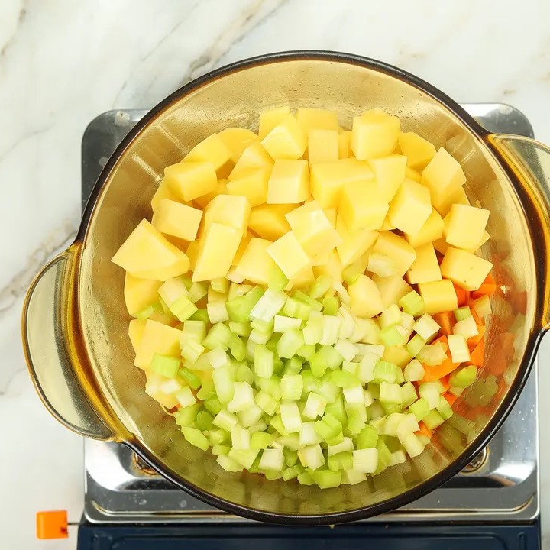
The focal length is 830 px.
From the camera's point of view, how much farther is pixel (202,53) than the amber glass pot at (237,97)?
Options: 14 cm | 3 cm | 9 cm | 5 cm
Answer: 9 cm
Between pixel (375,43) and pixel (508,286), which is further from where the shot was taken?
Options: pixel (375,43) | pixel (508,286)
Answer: pixel (375,43)
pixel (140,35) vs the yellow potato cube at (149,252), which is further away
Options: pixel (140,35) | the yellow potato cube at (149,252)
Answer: pixel (140,35)
